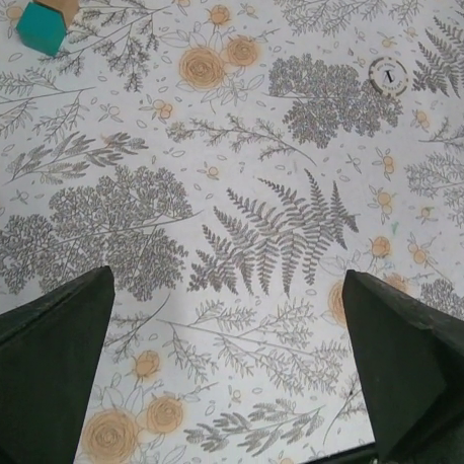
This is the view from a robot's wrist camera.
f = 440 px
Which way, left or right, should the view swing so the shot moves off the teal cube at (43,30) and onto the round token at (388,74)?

right

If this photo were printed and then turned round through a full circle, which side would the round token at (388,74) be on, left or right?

right

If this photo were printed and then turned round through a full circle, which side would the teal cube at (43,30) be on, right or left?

left

